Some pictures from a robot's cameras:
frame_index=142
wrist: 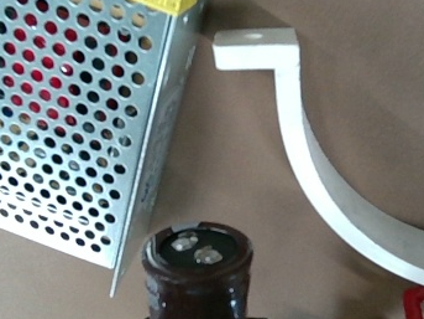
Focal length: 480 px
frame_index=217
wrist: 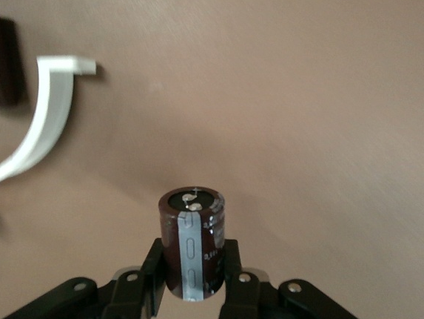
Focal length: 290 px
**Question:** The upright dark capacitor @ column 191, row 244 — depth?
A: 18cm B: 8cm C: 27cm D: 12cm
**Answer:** D

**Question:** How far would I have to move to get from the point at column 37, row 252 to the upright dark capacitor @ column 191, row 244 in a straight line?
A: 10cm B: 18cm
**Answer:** B

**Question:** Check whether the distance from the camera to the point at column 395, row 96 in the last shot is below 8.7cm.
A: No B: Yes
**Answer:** A

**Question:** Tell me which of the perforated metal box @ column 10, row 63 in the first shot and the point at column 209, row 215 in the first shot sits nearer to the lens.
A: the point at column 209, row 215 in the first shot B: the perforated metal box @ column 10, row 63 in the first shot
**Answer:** B

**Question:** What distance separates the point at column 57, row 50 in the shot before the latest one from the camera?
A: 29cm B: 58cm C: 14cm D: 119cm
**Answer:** C

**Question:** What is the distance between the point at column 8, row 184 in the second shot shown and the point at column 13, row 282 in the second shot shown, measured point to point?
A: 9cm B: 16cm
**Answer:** A

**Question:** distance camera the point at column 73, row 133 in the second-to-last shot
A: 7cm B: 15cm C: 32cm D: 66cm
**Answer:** B

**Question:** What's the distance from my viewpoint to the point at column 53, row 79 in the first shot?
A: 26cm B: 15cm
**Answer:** B

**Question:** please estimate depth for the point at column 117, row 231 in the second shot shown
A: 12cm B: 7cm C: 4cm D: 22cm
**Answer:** D

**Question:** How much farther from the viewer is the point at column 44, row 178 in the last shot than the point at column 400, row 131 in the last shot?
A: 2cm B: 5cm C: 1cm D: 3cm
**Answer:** D

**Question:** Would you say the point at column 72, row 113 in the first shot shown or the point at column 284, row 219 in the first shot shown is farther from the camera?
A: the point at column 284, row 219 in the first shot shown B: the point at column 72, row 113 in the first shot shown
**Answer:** A

